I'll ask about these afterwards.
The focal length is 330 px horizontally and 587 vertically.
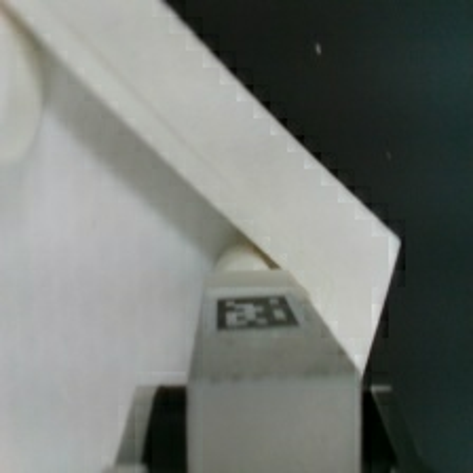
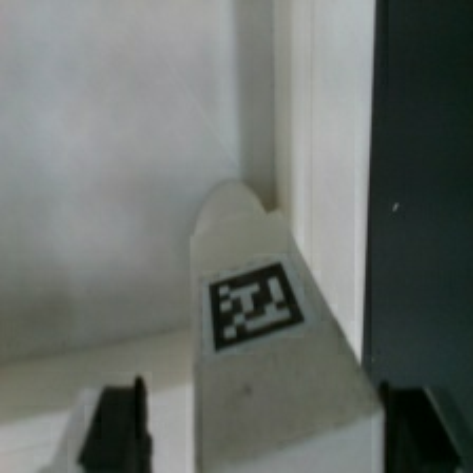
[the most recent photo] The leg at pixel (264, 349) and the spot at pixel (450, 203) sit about 5 inches from each other.
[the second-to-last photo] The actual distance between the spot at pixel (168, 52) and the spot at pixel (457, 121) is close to 5 inches.
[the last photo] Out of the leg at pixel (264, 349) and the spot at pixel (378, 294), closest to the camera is the leg at pixel (264, 349).
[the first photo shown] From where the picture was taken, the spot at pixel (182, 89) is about 5 inches away.
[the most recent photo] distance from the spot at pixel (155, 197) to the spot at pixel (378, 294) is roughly 4 inches
